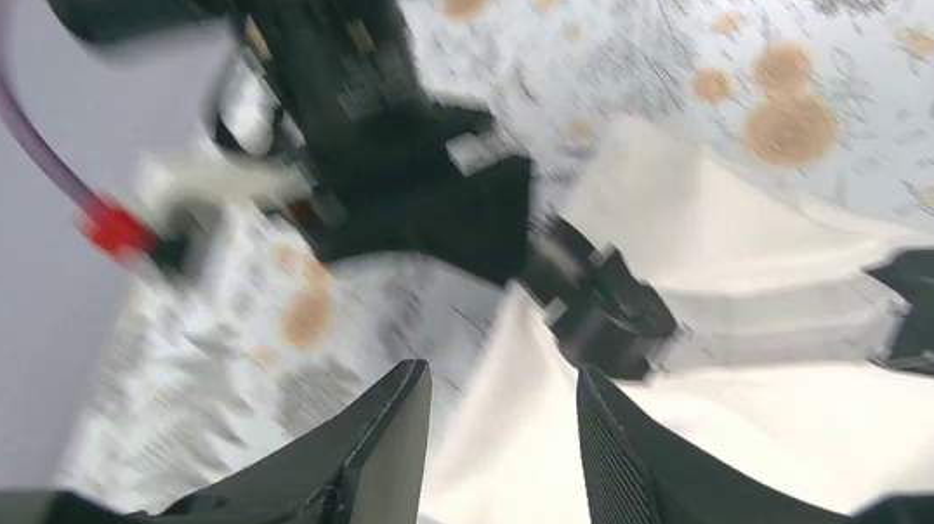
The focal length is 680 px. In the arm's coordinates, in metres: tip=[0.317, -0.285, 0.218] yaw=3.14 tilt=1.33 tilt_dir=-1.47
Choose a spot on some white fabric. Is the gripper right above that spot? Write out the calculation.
White fabric: pixel (839, 436)
Spot straight below the gripper: (676, 501)
Gap right in the picture ≈ 0.073 m
Gap up in the picture ≈ 0.014 m
Picture right, in the arm's axes = (cos(yaw), sin(yaw)) = (cos(3.14), sin(3.14)) = (-1.000, 0.002)
Picture up, in the arm's axes = (-sin(yaw), cos(yaw)) = (-0.002, -1.000)
Move = gap right × picture right + gap up × picture up = 0.073 × (-1.000, 0.002) + 0.014 × (-0.002, -1.000) = (-0.073, -0.014) m
New position = tip + move = (0.317, -0.285) + (-0.073, -0.014) = (0.244, -0.299) m
Distance to move = √((-0.073)² + (-0.014)²) = 0.074 m
Lined up (within 0.02 m)? 0.074 ≥ 0.02, so no
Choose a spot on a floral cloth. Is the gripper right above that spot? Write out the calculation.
Floral cloth: pixel (858, 33)
Spot straight below the gripper: (676, 501)
Gap right in the picture ≈ 0.125 m
Gap up in the picture ≈ 0.238 m
Picture right, in the arm's axes = (cos(yaw), sin(yaw)) = (cos(3.14), sin(3.14)) = (-1.000, 0.002)
Picture up, in the arm's axes = (-sin(yaw), cos(yaw)) = (-0.002, -1.000)
Move = gap right × picture right + gap up × picture up = 0.125 × (-1.000, 0.002) + 0.238 × (-0.002, -1.000) = (-0.125, -0.238) m
New position = tip + move = (0.317, -0.285) + (-0.125, -0.238) = (0.192, -0.523) m
Distance to move = √((-0.125)² + (-0.238)²) = 0.269 m
Lined up (within 0.02 m)? 0.269 ≥ 0.02, so no
